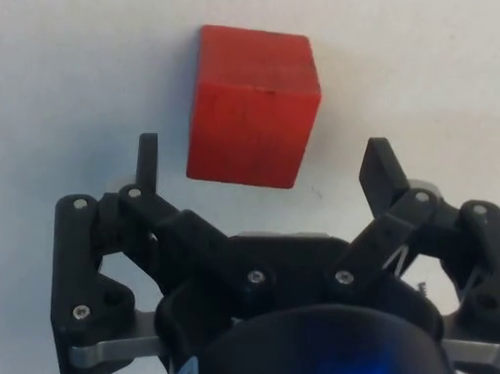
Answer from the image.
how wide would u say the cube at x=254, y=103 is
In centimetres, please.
Roughly 4.9 cm.
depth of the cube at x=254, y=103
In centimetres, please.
About 23.5 cm from the camera.
